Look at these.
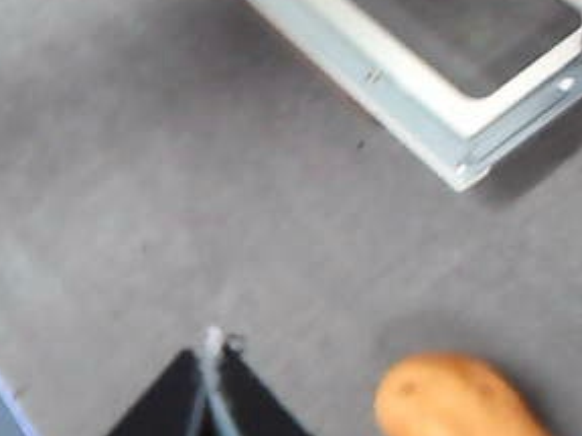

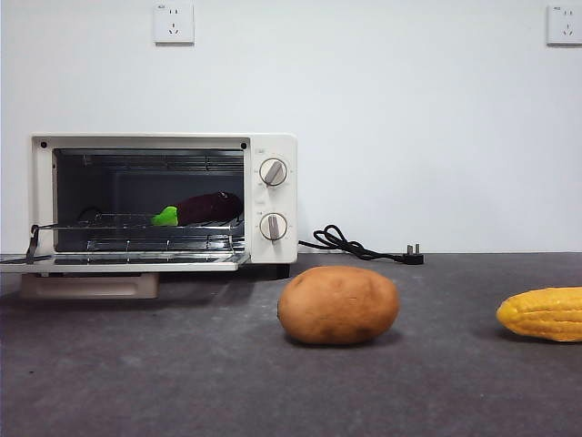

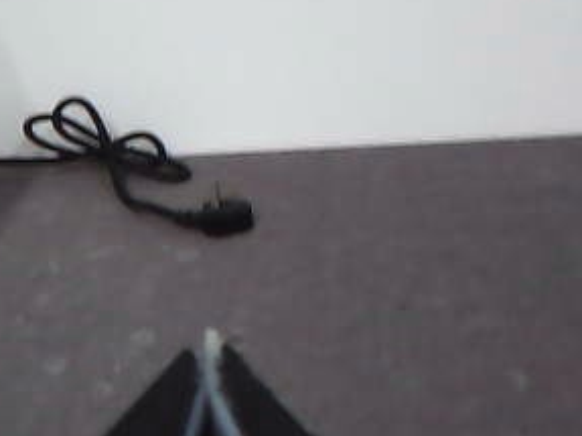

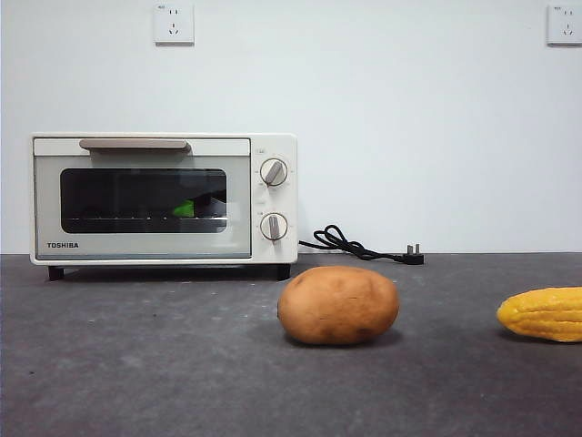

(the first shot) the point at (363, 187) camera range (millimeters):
540
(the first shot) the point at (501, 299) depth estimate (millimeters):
502
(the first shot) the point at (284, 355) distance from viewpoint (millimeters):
501
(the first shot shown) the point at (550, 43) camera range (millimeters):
566
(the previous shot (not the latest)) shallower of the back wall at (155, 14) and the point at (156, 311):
point at (156, 311)
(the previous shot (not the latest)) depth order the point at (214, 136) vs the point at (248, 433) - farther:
point at (214, 136)
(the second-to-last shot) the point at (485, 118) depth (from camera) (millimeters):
792
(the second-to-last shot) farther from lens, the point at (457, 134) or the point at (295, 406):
point at (457, 134)
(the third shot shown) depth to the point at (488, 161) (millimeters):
746
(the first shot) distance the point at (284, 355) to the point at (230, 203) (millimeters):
100
